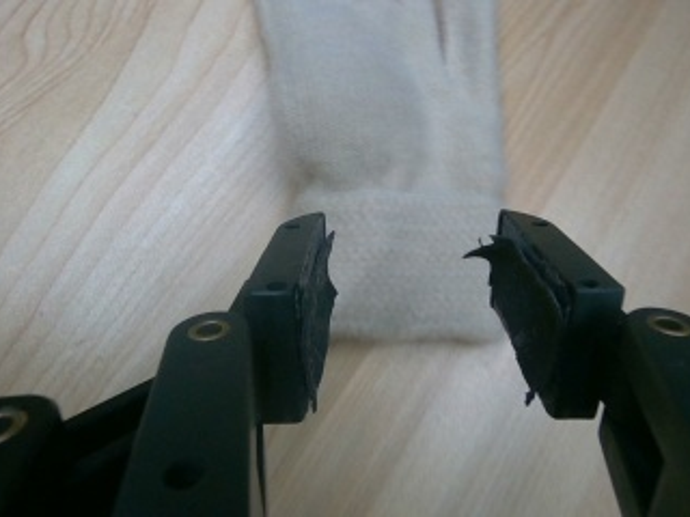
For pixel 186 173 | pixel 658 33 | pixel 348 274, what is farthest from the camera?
pixel 658 33

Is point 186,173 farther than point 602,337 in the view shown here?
Yes

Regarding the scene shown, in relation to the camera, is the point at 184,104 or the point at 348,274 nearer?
the point at 348,274

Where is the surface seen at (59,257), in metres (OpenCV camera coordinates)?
(-0.095, 0.000, 0.163)

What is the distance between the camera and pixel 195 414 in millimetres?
59

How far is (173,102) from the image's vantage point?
182 millimetres

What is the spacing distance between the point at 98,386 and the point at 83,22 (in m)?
0.138

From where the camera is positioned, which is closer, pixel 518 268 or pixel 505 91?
pixel 518 268

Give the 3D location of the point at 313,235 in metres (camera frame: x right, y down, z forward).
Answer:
(-0.007, -0.005, 0.104)

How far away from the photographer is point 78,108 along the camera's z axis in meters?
0.178

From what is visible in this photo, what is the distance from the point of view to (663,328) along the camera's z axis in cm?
7.0

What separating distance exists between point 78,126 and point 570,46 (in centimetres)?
20.6

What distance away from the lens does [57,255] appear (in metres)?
0.164

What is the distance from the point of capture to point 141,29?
0.622 feet

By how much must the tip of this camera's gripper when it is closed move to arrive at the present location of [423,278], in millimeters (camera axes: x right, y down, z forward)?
(8, 5, 47)

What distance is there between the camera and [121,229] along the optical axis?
0.168 meters

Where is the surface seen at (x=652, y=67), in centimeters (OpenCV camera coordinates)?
(14.2, -8.8, 20.4)

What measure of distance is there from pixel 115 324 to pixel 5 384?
1.37 inches

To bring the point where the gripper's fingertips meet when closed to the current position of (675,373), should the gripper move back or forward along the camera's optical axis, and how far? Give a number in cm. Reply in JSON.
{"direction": "back", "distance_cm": 5.1}

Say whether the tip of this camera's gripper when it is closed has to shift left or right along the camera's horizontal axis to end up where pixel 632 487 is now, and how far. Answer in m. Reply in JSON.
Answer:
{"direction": "right", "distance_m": 0.022}

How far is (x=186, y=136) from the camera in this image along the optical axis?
0.586ft

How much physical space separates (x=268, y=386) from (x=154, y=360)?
89 millimetres

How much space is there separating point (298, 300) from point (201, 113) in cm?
12.6

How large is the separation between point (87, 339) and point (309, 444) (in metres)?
0.080

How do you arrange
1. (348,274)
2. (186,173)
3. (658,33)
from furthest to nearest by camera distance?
1. (658,33)
2. (186,173)
3. (348,274)

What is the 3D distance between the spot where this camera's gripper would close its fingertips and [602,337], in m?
0.044

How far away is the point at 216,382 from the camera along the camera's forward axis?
0.213 feet
